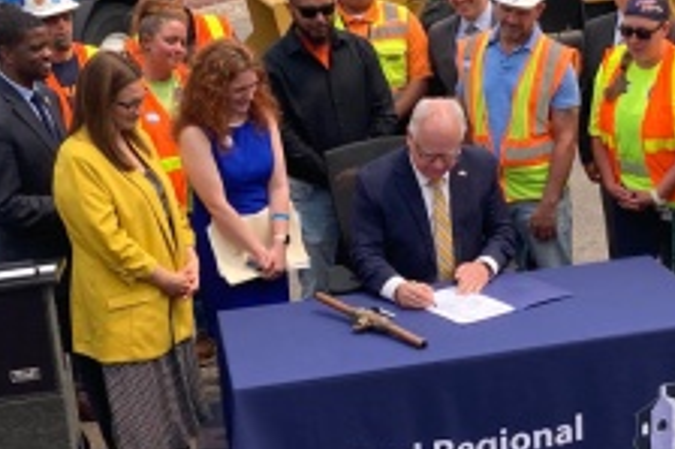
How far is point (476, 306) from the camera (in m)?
4.62
